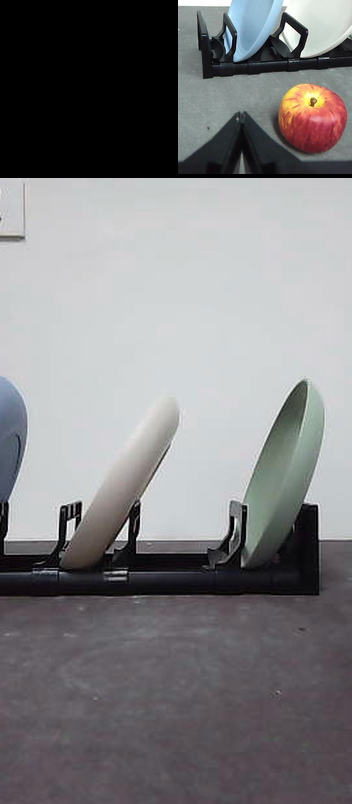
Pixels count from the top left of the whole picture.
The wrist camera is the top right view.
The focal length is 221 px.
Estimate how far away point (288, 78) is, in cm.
39.4
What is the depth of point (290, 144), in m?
0.270
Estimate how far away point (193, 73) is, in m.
0.383
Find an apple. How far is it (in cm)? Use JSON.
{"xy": [313, 118], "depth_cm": 22.6}
